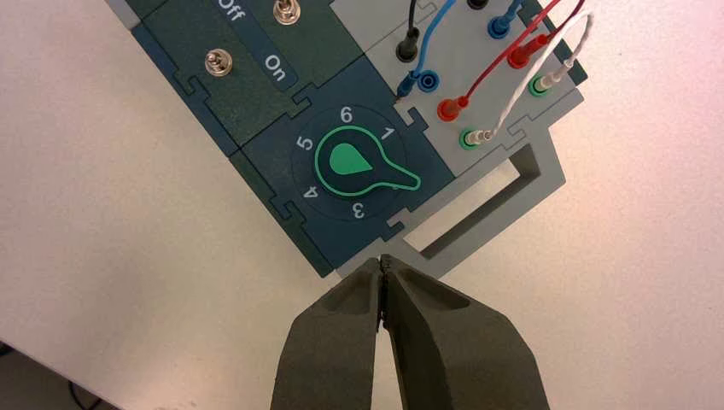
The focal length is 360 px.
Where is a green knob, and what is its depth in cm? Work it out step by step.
Pixel: (353, 164)
Edges: (362, 127), (369, 190)
Size in pixels = sqrt((369 - 362)**2 + (190 - 127)**2) = 63 px
True size ~ 3.7 cm
Distance from the camera = focal length * true size / size in pixels = 360 * 3.7 / 63 = 21.1 cm
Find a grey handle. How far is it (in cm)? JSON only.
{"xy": [496, 203], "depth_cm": 24.9}
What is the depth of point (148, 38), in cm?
22.6
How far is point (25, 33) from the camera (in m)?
0.305
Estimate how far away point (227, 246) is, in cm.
32.0
